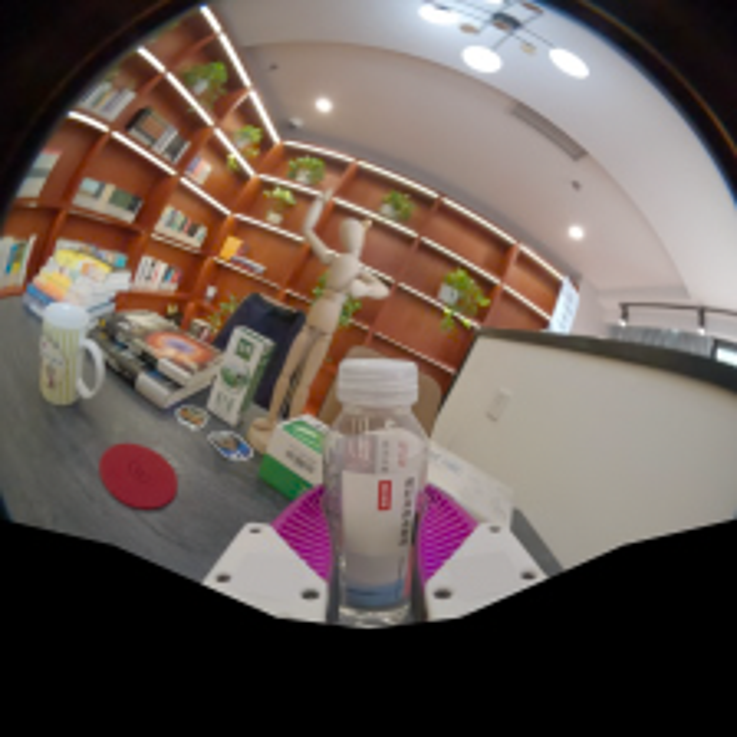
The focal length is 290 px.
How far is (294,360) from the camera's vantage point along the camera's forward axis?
0.357 metres

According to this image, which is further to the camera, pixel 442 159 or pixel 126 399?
pixel 442 159

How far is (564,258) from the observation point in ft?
6.639

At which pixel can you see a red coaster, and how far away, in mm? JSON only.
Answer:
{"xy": [139, 478], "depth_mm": 179}

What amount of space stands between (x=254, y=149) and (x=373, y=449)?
2506mm

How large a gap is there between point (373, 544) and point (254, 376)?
32.0 cm

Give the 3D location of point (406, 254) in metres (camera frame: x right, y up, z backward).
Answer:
(0.291, 0.906, -2.196)

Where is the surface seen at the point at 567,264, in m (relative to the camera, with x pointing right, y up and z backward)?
(1.838, 0.951, -2.077)

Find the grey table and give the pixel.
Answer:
[83, 495]

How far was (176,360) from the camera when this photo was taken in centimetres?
35.5

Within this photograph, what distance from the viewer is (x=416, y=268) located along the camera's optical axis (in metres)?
2.212

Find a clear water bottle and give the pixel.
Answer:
(380, 495)

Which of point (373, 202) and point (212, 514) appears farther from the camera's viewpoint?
point (373, 202)

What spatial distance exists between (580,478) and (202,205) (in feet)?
9.005

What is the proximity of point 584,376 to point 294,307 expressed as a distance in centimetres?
218.3

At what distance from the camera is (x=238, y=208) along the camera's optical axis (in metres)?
2.018

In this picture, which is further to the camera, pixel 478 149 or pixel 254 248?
pixel 254 248

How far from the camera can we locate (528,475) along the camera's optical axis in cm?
55.0

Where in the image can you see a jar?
(67, 356)

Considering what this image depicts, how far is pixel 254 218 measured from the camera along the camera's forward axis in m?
2.053

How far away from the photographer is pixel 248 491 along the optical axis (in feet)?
0.871
